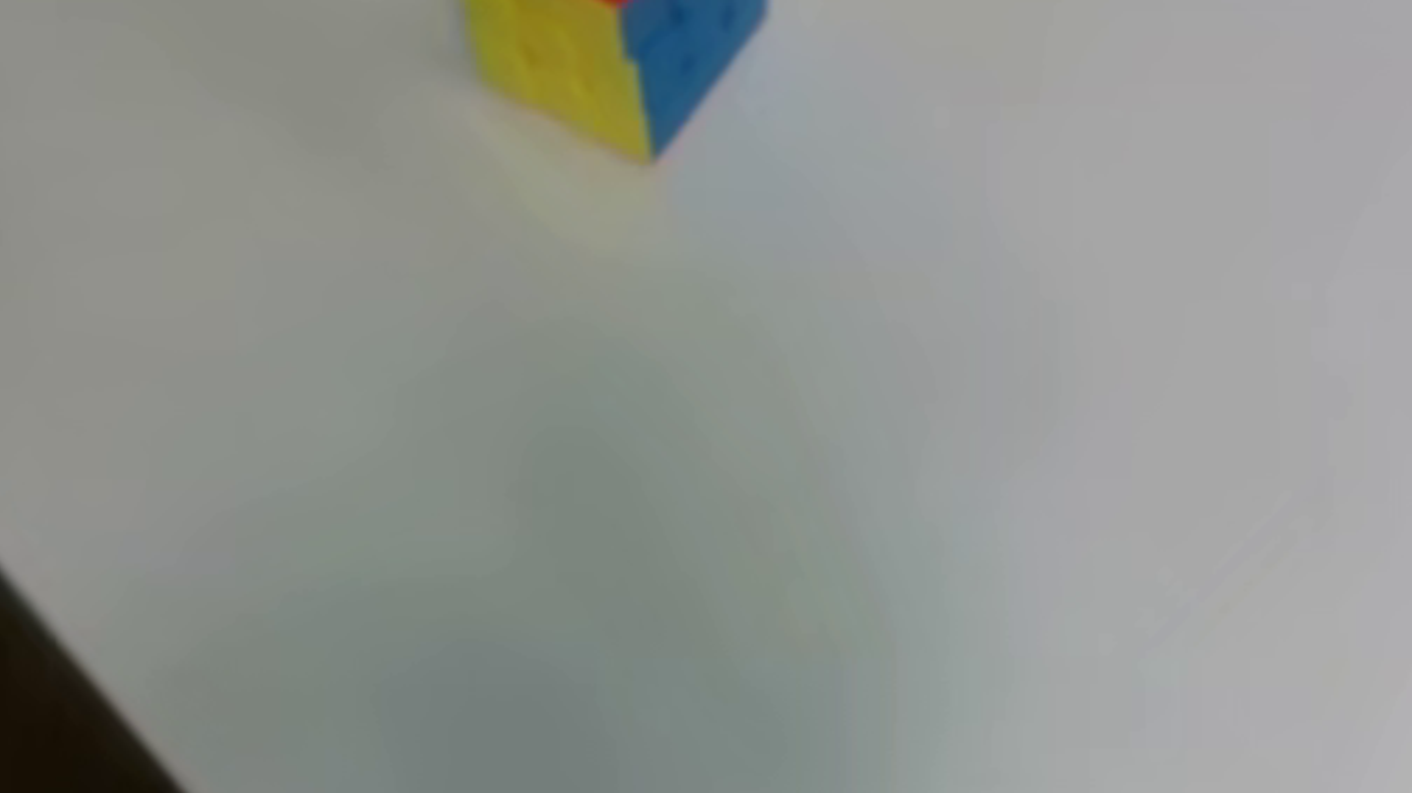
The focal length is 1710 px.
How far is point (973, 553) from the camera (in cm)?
38.0
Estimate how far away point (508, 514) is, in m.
0.39
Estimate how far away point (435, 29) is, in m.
0.44
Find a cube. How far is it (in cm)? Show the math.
Location: (614, 23)
Endpoints: (474, 51), (738, 51)
Span in the image = 738 - 474 = 264 px
Physical span ≈ 6.4 cm
Depth = focal length * physical span / span in the image = 1710 * 6.4 / 264 = 41.5 cm
